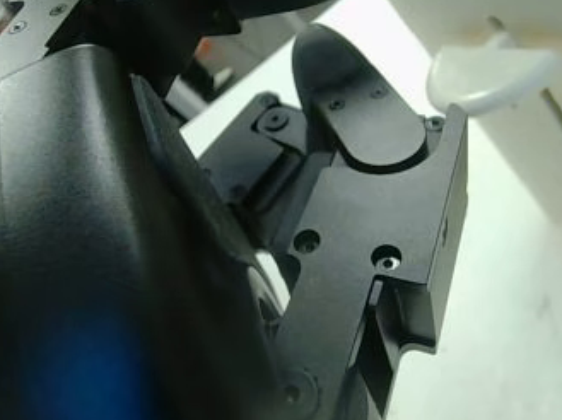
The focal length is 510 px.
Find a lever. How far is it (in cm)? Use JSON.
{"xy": [497, 70], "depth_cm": 11.8}
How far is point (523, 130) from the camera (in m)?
0.16
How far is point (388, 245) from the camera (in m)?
0.06
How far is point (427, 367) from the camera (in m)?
0.23
